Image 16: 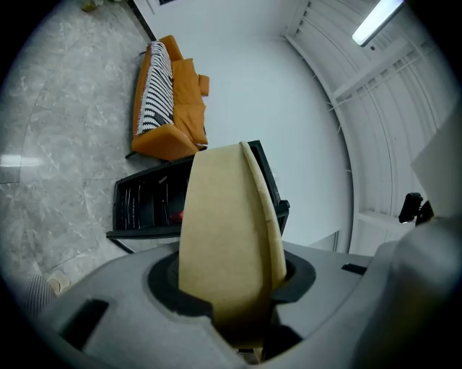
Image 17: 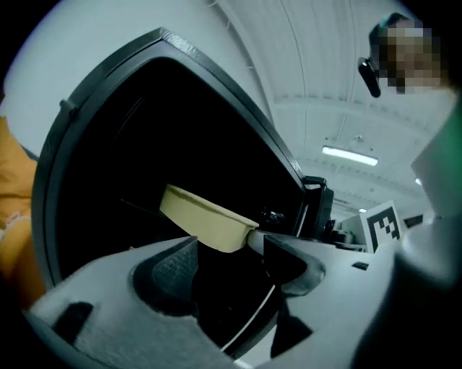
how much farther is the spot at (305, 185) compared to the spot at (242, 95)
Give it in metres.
roughly 0.12 m
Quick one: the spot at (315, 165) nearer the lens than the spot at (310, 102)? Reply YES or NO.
NO
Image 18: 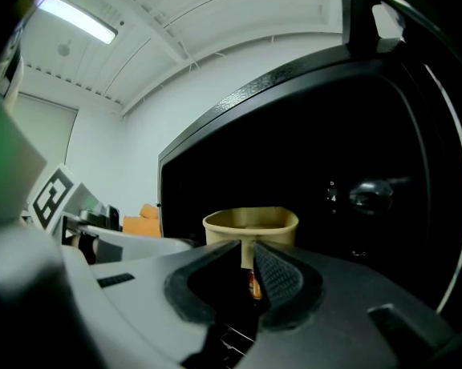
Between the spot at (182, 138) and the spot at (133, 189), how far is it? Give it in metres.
roughly 2.00 m
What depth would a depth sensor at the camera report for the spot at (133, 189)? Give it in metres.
roughly 1.59 m
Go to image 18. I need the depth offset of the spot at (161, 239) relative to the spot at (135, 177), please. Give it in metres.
roughly -1.50 m
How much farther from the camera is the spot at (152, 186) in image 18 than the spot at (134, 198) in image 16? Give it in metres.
0.73 m
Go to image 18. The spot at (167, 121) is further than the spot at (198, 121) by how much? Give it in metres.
roughly 1.25 m
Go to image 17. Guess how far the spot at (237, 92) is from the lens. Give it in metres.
roughly 0.09 m
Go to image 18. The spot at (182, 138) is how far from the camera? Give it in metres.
roughly 0.16 m
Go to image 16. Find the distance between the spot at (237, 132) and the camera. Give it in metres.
roughly 1.25 m
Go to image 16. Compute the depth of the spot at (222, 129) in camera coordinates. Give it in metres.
roughly 1.25 m
